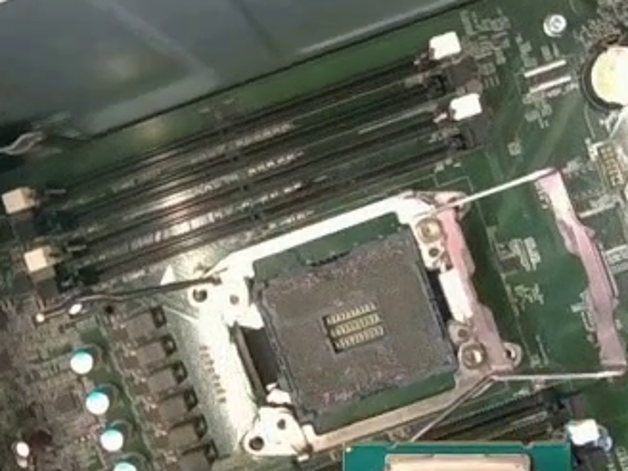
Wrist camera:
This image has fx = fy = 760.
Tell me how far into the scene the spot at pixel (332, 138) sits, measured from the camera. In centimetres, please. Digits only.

26.5

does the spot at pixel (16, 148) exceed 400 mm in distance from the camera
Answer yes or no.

No

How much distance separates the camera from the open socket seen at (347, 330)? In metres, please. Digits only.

0.265

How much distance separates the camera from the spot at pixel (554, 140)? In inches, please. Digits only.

10.1

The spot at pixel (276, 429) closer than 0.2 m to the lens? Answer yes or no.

No

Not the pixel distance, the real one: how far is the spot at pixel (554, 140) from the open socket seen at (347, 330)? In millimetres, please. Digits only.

98

